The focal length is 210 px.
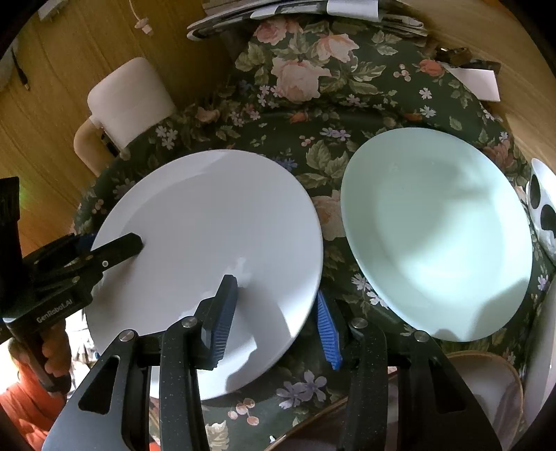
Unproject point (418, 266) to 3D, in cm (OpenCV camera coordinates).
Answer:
(9.2, 2.3, 11.2)

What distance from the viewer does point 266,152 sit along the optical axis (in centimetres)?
19.1

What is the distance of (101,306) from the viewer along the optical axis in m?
0.126

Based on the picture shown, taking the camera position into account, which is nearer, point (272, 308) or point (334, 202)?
point (272, 308)

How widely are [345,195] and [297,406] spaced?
0.131 meters

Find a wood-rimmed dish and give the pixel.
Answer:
(487, 389)

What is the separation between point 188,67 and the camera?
0.659 feet

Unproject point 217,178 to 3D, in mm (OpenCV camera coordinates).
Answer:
(-46, -44, 171)

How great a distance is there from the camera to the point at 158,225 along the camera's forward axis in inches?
6.68

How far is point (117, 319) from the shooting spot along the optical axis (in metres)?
0.124

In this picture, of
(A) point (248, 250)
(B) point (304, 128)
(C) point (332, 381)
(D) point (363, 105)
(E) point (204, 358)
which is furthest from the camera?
(B) point (304, 128)

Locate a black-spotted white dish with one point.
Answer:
(544,212)

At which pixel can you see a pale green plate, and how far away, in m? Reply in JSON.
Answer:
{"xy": [438, 229], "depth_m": 0.120}

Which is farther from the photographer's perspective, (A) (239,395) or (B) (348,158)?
(B) (348,158)

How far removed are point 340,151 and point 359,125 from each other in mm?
48

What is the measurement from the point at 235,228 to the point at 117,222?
4.80 inches

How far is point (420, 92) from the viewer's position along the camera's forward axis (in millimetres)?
117

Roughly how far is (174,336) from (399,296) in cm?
11.0

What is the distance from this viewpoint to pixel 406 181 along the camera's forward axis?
0.477 ft

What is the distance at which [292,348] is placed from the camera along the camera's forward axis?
0.341 ft
